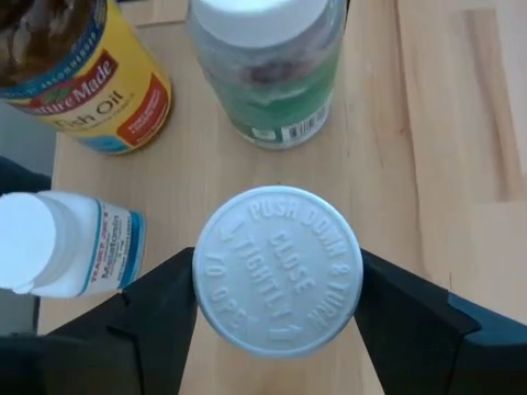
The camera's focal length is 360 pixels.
Taking the yellow label at [114, 97] as the fixed target, in which direction, right or left, must the round white embossed cap at [278, 272] travel within the frame?
Left.
Estimate the width of the round white embossed cap at [278, 272]: is it below 0.06m?
Yep.
With the blue label at [134, 248] as the reference, is the yellow label at [114, 97] down or up on screen?
Up.
Which horizontal direction does the blue label at [134, 248] take toward the round white embossed cap at [278, 272] in this image, right or left?
Right.
Would you say the round white embossed cap at [278, 272] is closer to the viewer than the yellow label at [114, 97], or farther from the viewer?
Closer.
Does the blue label at [134, 248] have to move farther from or closer to the camera to get to the round white embossed cap at [278, 272]?
Closer.
Tell me whether the yellow label at [114, 97] needs to go down or up in the image to reach the round white embossed cap at [278, 272].
Down.
